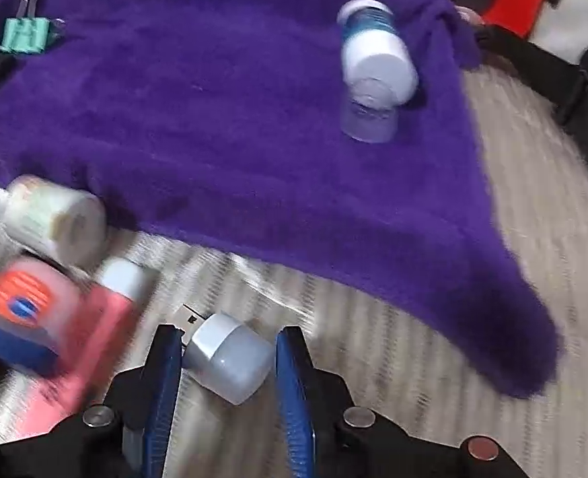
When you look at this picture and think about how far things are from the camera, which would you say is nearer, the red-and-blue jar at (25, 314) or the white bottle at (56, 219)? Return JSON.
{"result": "red-and-blue jar"}
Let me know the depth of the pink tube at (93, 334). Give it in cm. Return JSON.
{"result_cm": 12.0}
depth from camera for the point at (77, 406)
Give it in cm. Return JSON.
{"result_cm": 11.0}
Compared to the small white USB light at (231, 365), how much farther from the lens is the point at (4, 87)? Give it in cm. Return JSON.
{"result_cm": 9.5}
